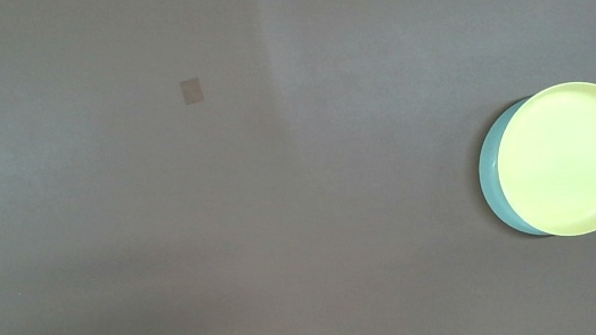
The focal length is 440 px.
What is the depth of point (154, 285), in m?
0.570
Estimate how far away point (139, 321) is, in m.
0.575
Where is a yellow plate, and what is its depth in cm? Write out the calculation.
Pixel: (566, 157)
Endpoints: (564, 83), (564, 235)
Size in pixels = 235 − 83 = 152 px
Real size ≈ 18.5 cm
Distance from the camera = focal length × real size ÷ size in pixels = 440 × 18.5 ÷ 152 = 53.6 cm
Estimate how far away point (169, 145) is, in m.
0.552
